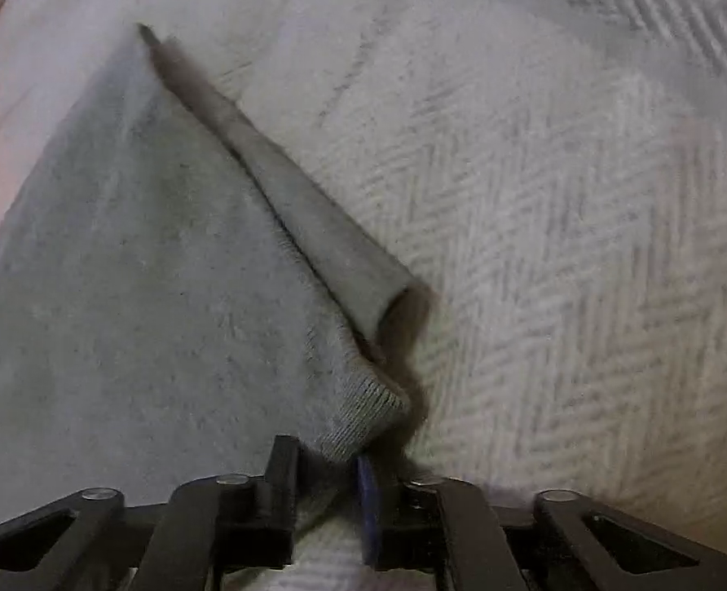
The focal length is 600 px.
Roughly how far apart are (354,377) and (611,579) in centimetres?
7.9

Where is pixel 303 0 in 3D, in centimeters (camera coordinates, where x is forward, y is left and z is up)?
(24.4, 2.5, 13.2)

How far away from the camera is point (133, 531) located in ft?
0.27

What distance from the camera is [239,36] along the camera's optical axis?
26.3 centimetres

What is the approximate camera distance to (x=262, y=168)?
0.18 metres

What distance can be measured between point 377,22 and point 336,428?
15.7 cm

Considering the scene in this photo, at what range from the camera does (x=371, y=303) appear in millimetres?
147

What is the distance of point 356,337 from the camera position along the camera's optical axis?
0.14 metres

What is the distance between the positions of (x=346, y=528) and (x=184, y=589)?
2.94 inches

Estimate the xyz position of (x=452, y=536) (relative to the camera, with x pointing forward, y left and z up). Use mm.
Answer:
(81, -13, -34)

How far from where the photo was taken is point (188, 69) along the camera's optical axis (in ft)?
0.89

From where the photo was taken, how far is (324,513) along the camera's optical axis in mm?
136

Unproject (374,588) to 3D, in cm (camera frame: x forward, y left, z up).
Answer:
(12.6, -0.3, -6.7)

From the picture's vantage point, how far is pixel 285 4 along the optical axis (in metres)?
0.25

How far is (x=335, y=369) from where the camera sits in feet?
0.45
